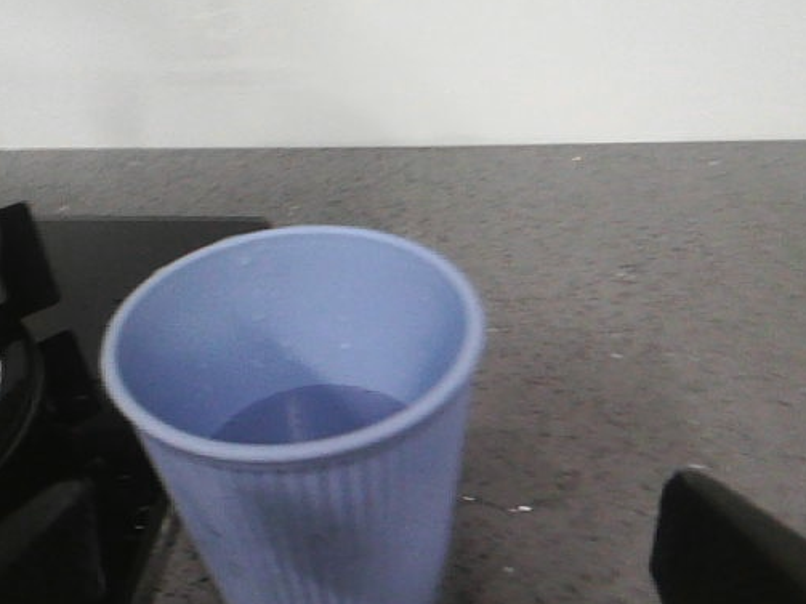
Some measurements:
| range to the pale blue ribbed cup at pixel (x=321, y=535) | 0.16 meters |
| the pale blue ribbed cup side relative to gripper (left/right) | left |
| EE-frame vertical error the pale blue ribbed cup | 0.03 meters down |
